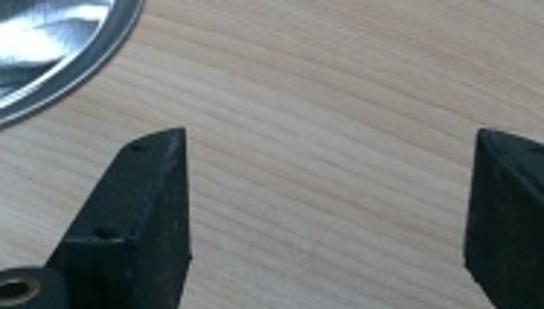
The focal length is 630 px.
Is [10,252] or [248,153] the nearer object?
[10,252]

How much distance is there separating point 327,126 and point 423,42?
0.054 m

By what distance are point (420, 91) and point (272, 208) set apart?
2.72 inches

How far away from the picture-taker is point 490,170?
95 mm

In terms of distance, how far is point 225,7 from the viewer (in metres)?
0.237

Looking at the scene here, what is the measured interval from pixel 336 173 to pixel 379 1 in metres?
0.082

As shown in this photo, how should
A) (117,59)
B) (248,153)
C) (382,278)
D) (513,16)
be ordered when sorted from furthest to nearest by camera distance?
(513,16) > (117,59) > (248,153) > (382,278)

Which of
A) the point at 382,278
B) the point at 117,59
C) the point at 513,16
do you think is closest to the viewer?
the point at 382,278

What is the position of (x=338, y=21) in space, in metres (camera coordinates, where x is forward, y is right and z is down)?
(0.234, 0.025, -0.049)

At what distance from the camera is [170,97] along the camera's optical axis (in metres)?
0.211

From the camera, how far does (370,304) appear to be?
17.2 cm

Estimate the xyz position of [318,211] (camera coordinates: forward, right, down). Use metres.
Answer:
(0.188, 0.014, 0.017)

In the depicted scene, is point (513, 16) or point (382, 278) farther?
point (513, 16)

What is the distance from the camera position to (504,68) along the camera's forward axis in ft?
0.734

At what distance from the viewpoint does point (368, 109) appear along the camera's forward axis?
211 mm

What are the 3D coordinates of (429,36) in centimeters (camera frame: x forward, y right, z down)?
(23.2, 5.8, -4.4)

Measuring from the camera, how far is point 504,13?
0.788 feet

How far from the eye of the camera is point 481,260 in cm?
10.1

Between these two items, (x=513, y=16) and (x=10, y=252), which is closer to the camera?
(x=10, y=252)

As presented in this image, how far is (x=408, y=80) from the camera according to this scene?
0.219 m

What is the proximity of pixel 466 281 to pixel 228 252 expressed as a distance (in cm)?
6.7

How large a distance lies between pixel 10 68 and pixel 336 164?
4.42 inches

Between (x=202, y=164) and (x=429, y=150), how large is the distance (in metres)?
0.072
